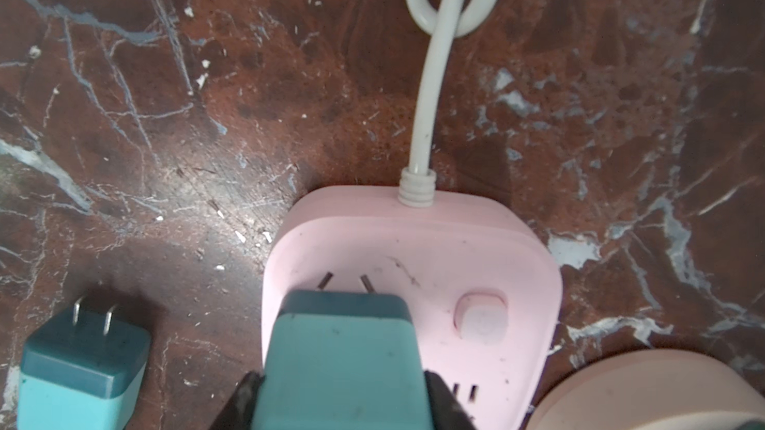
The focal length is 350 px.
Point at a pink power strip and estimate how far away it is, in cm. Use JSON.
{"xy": [455, 255], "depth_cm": 10.8}
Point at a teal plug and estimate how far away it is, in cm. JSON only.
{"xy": [86, 352], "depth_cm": 14.1}
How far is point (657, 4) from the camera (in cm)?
10.8
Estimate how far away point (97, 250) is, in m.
0.149
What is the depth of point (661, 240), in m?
0.135
